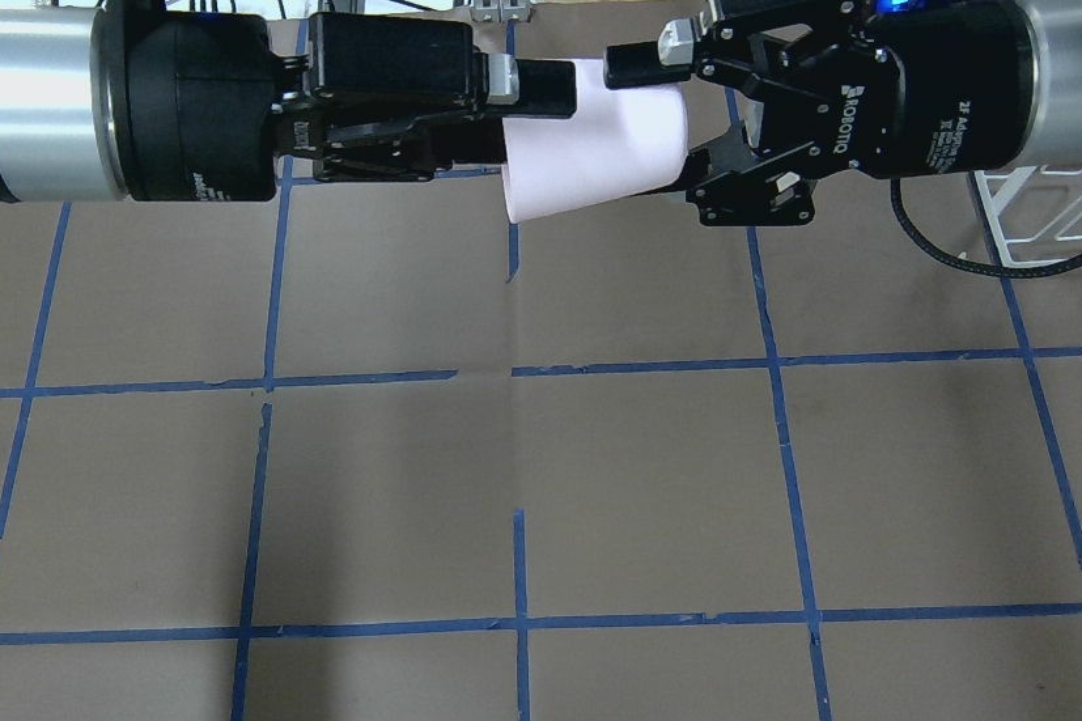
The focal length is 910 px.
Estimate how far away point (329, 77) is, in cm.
32.1
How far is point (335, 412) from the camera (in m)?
0.874
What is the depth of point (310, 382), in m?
0.897
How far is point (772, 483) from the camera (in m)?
0.827
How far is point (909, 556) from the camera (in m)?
0.792
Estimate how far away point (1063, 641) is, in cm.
75.2
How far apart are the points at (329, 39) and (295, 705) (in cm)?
60.4
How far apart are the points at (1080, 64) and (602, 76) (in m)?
0.198
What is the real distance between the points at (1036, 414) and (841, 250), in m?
0.233
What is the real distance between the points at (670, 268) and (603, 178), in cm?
51.6
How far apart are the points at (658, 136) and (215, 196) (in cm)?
19.6
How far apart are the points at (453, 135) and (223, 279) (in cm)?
58.8
